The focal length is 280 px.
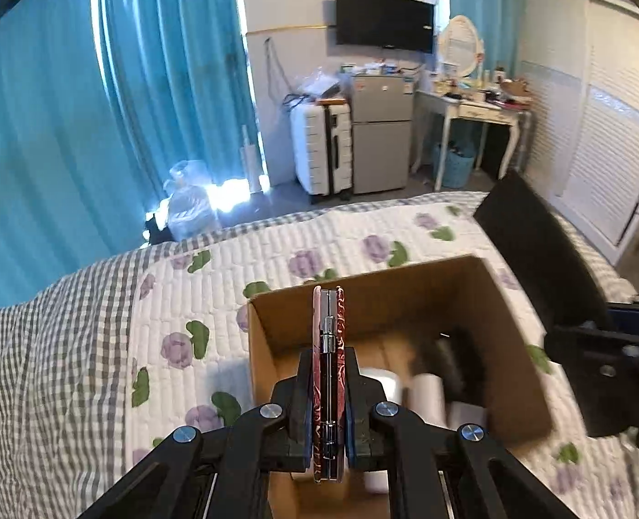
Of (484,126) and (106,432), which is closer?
(106,432)

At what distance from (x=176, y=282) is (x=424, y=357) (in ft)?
1.06

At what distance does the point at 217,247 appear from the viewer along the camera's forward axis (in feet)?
1.27

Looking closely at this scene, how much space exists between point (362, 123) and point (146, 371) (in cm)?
157.7

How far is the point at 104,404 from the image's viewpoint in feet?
0.70

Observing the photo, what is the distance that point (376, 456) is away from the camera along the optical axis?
2.28 inches

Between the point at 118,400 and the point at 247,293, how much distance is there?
0.681 feet

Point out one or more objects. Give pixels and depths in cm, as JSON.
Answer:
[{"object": "red patterned folding case", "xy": [329, 351], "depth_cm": 9.2}]

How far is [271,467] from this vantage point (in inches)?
2.25

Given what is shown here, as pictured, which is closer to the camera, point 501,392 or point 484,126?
point 501,392

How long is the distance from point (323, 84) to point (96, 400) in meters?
1.65

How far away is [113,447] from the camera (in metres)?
0.18

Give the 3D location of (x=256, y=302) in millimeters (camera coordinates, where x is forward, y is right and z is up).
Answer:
(218, -50, -34)

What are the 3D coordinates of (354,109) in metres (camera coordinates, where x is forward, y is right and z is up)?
(1.398, 0.187, 0.839)

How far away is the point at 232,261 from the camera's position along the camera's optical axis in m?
0.37

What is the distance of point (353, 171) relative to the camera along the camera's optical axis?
1674 mm

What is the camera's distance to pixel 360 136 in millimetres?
1519

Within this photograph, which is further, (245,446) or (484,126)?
(484,126)
